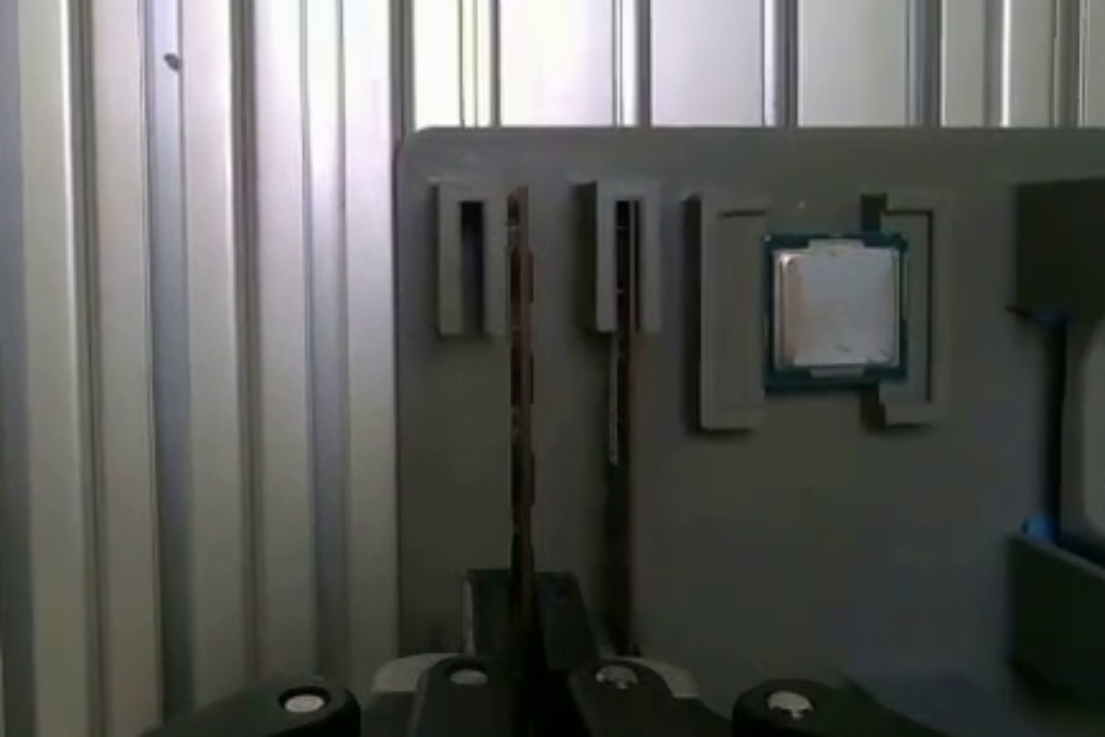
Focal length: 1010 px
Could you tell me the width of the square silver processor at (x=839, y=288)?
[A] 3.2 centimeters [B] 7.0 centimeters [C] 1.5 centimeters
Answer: A
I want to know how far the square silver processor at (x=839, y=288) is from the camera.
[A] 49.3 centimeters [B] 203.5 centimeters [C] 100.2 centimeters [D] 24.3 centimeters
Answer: D
